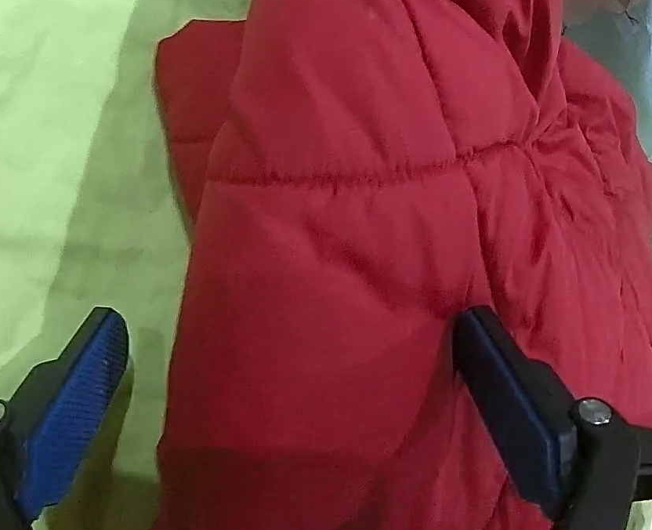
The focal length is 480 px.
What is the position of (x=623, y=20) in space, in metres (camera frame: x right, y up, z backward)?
(0.280, 0.207, -0.341)

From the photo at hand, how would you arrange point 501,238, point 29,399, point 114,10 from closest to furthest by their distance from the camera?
point 29,399 < point 501,238 < point 114,10

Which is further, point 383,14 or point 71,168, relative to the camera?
point 71,168

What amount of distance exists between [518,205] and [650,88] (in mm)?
453

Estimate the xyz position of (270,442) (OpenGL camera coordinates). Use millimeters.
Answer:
(-10, -35, -91)

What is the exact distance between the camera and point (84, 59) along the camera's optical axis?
0.137 m

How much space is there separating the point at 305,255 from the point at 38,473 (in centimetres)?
6.5

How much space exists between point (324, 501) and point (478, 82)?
0.365 ft

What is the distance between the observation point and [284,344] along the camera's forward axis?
9.3 cm

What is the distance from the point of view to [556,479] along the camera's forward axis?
7.1 centimetres

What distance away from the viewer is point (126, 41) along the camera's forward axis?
0.149 m

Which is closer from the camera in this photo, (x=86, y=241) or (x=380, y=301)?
(x=380, y=301)

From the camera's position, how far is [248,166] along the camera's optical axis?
0.320 ft

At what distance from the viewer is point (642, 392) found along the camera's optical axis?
0.191m

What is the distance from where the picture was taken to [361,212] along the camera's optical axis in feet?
0.322

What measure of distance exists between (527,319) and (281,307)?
0.077 metres

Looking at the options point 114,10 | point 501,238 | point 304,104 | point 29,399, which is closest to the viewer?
point 29,399

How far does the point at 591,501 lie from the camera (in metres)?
0.059

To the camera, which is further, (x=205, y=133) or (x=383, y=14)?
(x=205, y=133)

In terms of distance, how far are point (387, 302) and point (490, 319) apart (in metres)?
0.026

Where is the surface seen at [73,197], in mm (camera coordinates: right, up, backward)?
(-76, 18, -131)

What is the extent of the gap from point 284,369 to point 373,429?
0.024m

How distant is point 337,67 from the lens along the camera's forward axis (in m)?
0.101
